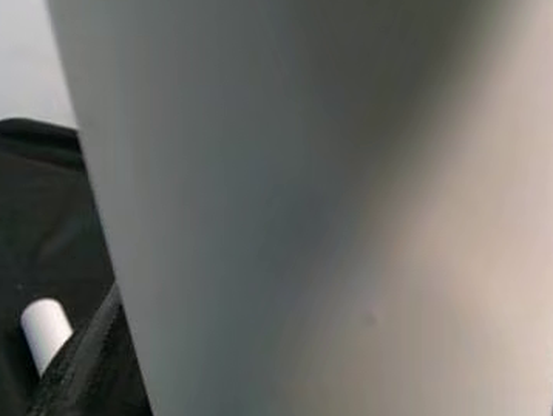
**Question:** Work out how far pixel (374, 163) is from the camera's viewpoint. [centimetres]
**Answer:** 5.3 centimetres.

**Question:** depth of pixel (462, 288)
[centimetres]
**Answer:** 5.9 centimetres.

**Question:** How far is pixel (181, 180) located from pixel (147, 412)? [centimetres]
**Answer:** 2.4 centimetres.

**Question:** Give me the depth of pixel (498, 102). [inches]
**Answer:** 2.0 inches.

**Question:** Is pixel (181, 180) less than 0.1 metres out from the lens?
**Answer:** Yes.

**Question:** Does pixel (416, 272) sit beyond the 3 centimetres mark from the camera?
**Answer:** Yes.

